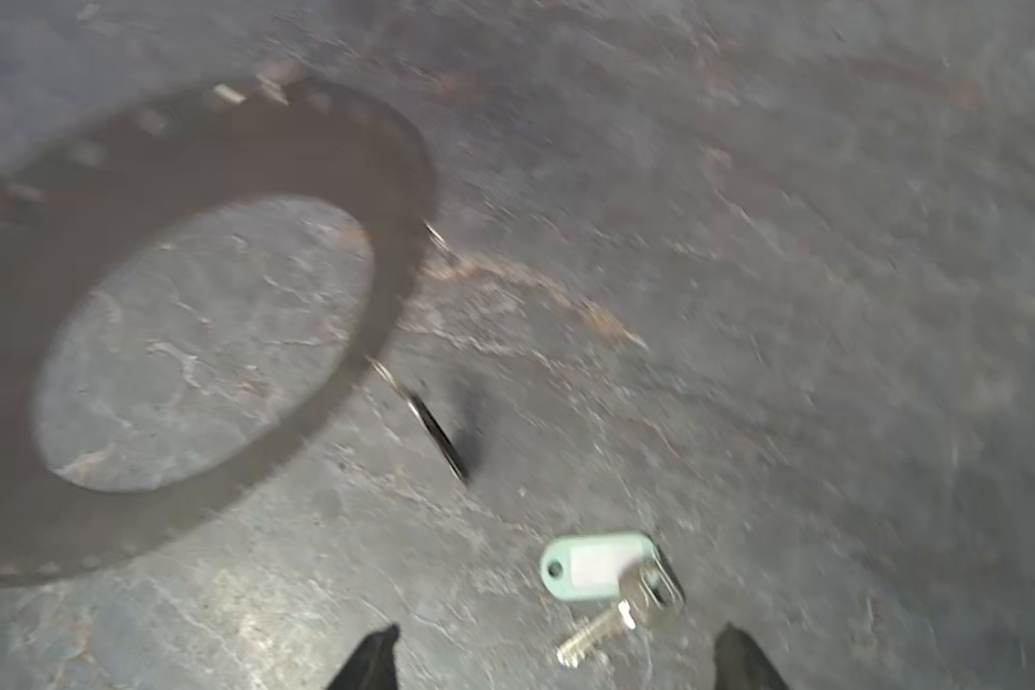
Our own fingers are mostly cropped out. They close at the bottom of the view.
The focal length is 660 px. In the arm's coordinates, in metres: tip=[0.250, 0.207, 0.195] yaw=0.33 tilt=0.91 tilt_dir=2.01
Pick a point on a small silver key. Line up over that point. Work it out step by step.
Small silver key: at (651, 598)
Where the gripper would land: (611, 636)
Gap right in the image: about 0.017 m
Gap up in the image: about 0.012 m
Image right, in the arm's axes = (cos(yaw), sin(yaw)) = (cos(0.33), sin(0.33)) = (0.946, 0.324)
Image up, in the arm's axes = (-sin(yaw), cos(yaw)) = (-0.324, 0.946)
Move = gap right * image right + gap up * image up = 0.017 * (0.946, 0.324) + 0.012 * (-0.324, 0.946) = (0.012, 0.017) m
Goal = tip + move = (0.250, 0.207) + (0.012, 0.017) = (0.262, 0.224) m
Length of the move = sqrt(0.012^2 + 0.017^2) = 0.021 m
Lined up before the move (within 0.02 m)? 0.021 >= 0.02, so no
